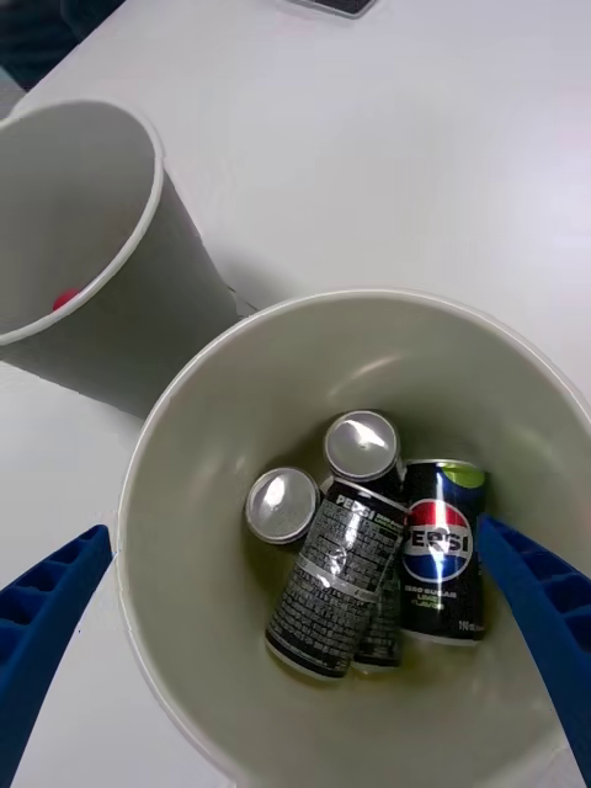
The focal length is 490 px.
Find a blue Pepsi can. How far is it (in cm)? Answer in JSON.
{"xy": [442, 568], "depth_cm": 27.5}
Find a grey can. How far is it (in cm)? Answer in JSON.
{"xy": [282, 504], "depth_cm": 31.6}
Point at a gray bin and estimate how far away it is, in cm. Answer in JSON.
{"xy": [112, 307], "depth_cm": 30.5}
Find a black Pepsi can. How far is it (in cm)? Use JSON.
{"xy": [337, 580], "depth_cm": 26.3}
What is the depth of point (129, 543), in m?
0.22
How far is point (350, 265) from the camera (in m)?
0.51
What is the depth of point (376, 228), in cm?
51.9
